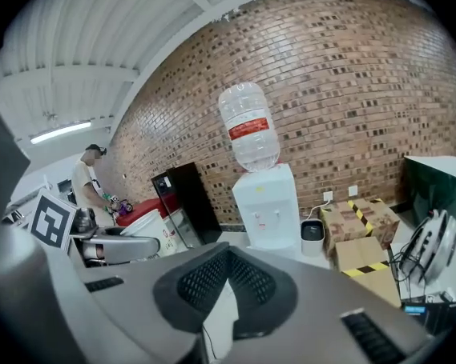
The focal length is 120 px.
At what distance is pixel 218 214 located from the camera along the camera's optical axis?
154.1 cm

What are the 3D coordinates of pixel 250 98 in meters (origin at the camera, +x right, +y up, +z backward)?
(0.098, 0.365, -0.465)

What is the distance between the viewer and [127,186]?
2682 millimetres

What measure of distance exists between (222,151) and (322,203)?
3.522 feet

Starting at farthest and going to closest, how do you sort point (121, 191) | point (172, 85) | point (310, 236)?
point (121, 191)
point (172, 85)
point (310, 236)

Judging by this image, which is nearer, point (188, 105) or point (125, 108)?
point (188, 105)

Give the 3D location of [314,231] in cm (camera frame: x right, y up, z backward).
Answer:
(74.8, -42.7, -86.7)

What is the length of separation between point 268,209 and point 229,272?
50.4cm

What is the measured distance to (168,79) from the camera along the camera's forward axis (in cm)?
109.8

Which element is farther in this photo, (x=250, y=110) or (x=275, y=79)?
(x=275, y=79)

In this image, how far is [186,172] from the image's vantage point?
4.041 feet

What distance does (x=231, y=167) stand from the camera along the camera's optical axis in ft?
3.973

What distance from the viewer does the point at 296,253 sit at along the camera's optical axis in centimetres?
62.4

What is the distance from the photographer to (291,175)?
48.5 centimetres

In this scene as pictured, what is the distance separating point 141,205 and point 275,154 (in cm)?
172.4

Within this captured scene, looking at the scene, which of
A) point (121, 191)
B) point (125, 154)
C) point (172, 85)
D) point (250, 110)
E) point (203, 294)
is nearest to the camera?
point (203, 294)

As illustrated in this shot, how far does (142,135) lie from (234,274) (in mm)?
2257

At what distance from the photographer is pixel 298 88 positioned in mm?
708

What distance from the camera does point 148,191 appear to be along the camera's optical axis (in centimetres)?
219.6

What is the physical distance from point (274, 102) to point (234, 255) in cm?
107.6

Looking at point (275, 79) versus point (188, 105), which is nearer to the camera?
point (275, 79)

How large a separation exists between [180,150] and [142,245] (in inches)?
57.50

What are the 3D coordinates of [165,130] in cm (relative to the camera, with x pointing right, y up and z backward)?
(-80.9, 66.8, -140.1)
